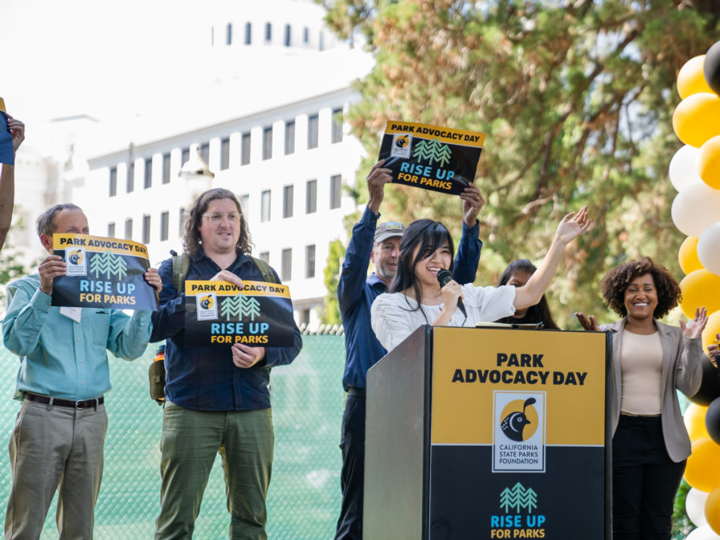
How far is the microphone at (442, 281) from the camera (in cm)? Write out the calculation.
Edge pixels: (446, 269), (465, 318)
True size across the line of sight: about 19.4 cm
Size in the image = sqrt((465 - 446)^2 + (318 - 269)^2) = 53 px
Focal length: about 960 px
Depth = focal length * true size / size in the image = 960 * 19.4 / 53 = 351.4 cm
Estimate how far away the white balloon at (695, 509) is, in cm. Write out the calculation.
Edge pixels: (697, 489), (696, 526)
True size across the line of sight: about 24.4 cm
Size in the image = sqrt((697 - 696)^2 + (526 - 489)^2) = 37 px
Depth = focal length * true size / size in the image = 960 * 24.4 / 37 = 633.1 cm
